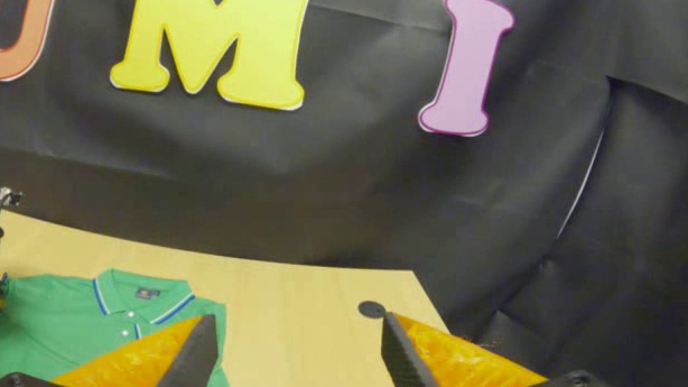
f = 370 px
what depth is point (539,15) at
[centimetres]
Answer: 60 centimetres
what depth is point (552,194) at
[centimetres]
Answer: 78 centimetres
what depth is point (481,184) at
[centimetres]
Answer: 74 centimetres
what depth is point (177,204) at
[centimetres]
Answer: 64 centimetres
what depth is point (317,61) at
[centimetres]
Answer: 58 centimetres
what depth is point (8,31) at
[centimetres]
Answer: 41 centimetres
